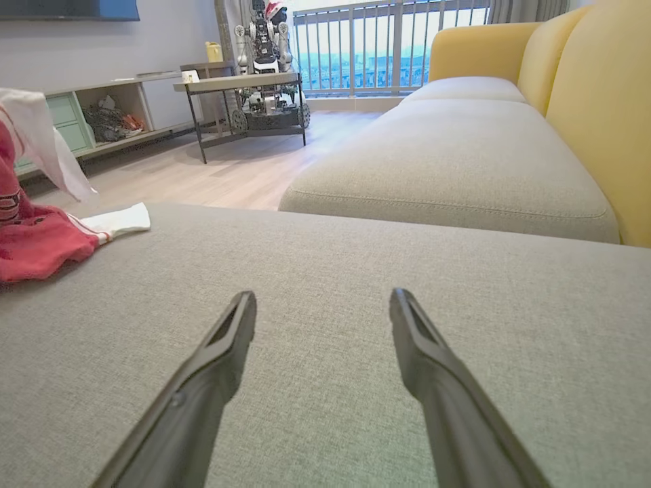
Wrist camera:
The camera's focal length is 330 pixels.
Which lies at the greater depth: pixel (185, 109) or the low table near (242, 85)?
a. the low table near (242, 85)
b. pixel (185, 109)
b.
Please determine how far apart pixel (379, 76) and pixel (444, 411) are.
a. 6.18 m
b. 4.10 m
b.
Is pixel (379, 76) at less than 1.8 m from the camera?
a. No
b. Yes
a.
